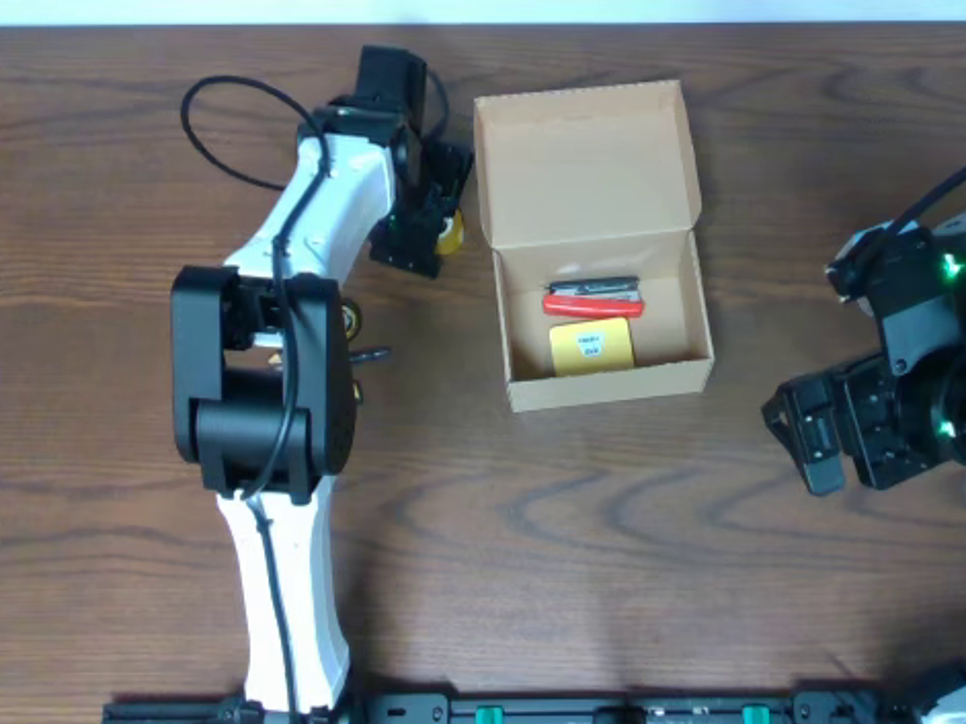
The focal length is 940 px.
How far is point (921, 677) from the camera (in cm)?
71.6
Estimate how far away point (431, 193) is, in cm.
84.8
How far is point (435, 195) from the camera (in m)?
0.860
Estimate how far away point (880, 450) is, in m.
0.489
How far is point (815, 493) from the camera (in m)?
0.509
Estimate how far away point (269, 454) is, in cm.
55.9
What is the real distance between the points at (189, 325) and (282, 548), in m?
0.157
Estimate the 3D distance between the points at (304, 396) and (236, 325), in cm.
7.3
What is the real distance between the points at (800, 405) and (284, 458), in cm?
30.3
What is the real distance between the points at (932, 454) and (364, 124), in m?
0.471
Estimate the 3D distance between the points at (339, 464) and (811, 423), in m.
0.293
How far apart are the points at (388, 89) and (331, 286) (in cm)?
28.5
